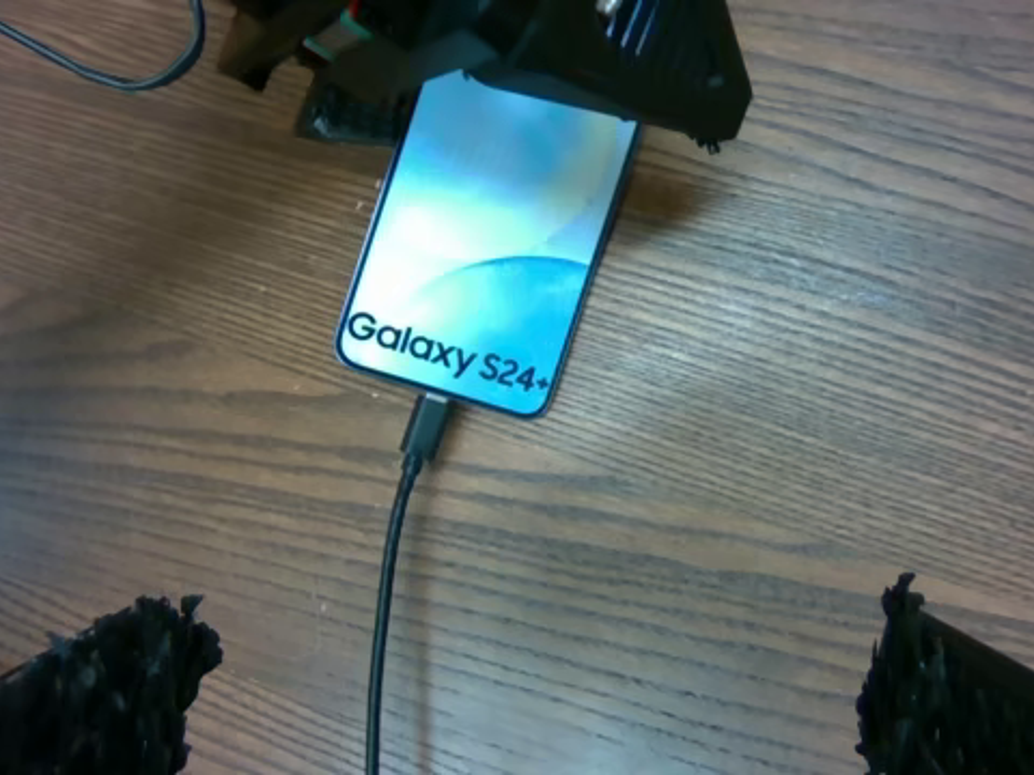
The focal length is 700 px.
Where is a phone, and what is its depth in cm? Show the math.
Position in the image: (500, 194)
Opposite edges: (378, 208), (591, 276)
Size in the image = sqrt((591 - 378)^2 + (276 - 208)^2) = 224 px
Real size ≈ 7.7 cm
Distance from the camera = focal length * real size / size in the image = 700 * 7.7 / 224 = 24.1 cm
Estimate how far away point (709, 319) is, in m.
0.24
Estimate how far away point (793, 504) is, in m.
0.23
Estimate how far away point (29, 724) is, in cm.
6.4
